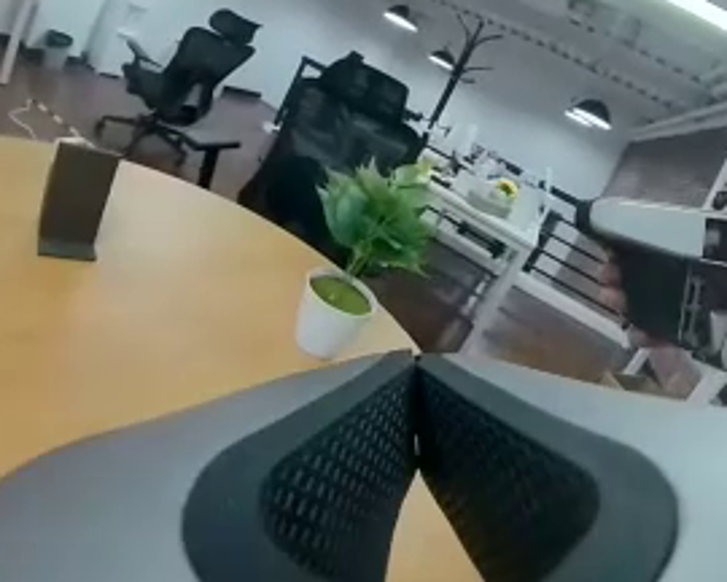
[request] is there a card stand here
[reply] yes
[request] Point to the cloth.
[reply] The camera can't see the cloth from here.
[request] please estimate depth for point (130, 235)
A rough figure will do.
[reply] Relative to the camera, point (130, 235) sits at a depth of 64 cm.
